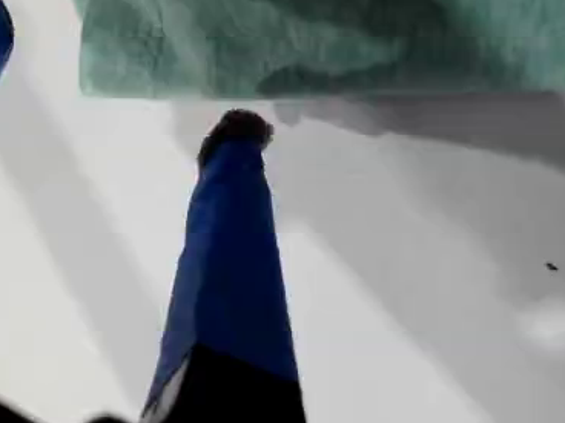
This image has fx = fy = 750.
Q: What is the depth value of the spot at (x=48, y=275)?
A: Around 0.219 m
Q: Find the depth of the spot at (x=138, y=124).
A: Around 0.175 m
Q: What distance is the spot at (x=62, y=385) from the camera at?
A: Around 0.245 m
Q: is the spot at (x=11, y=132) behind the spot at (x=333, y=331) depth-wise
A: Yes
